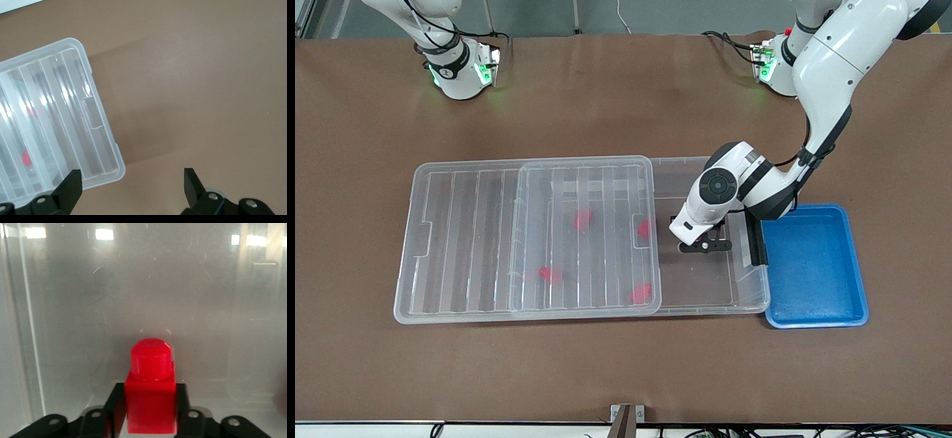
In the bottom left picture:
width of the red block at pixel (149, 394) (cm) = 3.1
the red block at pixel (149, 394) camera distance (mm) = 136
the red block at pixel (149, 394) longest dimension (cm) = 5.9
